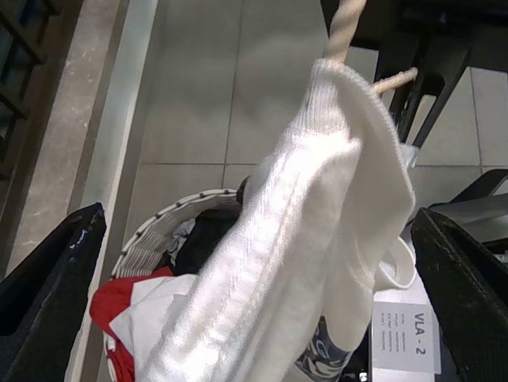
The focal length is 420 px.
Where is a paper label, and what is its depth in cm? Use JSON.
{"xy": [404, 323], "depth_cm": 62.1}
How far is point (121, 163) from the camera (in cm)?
101.5
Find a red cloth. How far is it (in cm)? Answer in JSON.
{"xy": [112, 295], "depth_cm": 58.2}
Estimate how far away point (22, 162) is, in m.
0.759
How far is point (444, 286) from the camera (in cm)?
10.3
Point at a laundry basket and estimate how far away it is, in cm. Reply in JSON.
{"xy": [141, 254], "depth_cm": 68.1}
